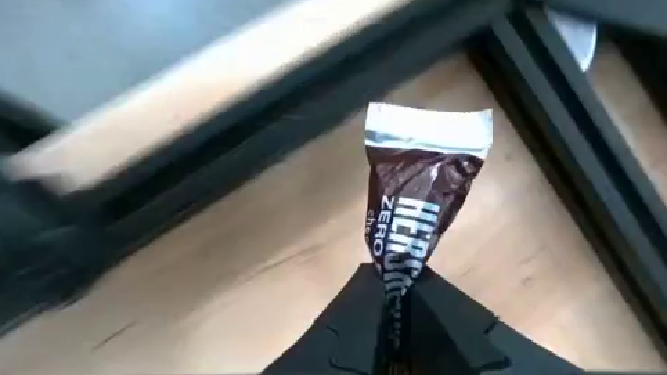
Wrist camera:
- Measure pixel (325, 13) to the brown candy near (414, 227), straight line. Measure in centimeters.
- 8.5 centimeters
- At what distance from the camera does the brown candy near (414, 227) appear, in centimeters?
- 9.1 centimeters
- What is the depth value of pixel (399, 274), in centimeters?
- 9.1 centimeters
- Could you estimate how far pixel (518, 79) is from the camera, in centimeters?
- 14.2 centimeters
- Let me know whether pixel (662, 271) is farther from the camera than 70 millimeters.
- yes
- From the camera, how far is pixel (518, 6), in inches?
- 5.6 inches
